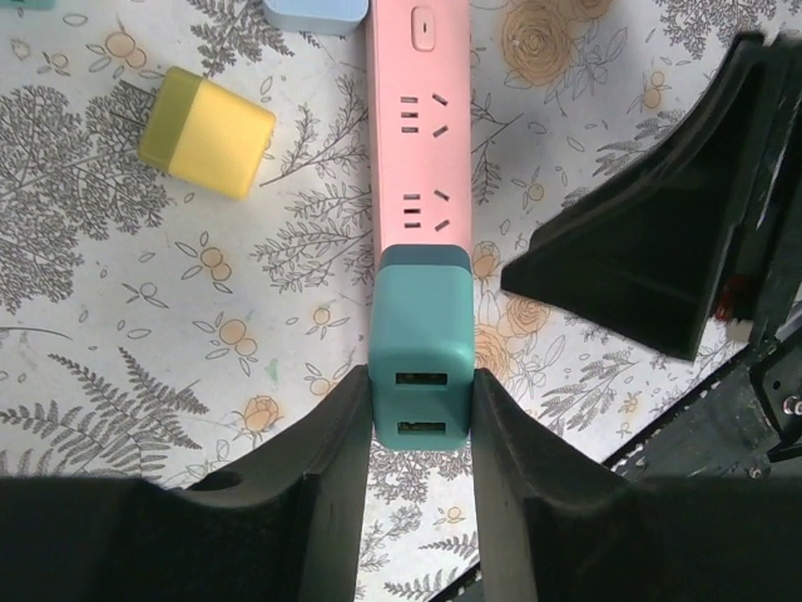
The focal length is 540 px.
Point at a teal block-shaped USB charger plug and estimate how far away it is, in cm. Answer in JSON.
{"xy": [421, 329], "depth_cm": 13.1}
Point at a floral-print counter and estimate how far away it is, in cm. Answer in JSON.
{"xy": [48, 251], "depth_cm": 23.1}
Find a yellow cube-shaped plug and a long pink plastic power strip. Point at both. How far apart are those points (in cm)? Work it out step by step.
Yellow cube-shaped plug: at (207, 132), depth ≈ 21.7 cm
Long pink plastic power strip: at (421, 139), depth ≈ 24.2 cm
Gap in the image plane ≈ 8.7 cm
Depth gap = 24.2 - 21.7 = 2.5 cm
Straight-line distance = √(gap in the image plane² + depth gap²) = √(8.7² + 2.5²) = 9.1 cm
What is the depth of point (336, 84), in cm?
25.5
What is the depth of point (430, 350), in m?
0.13
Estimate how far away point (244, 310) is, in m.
0.26
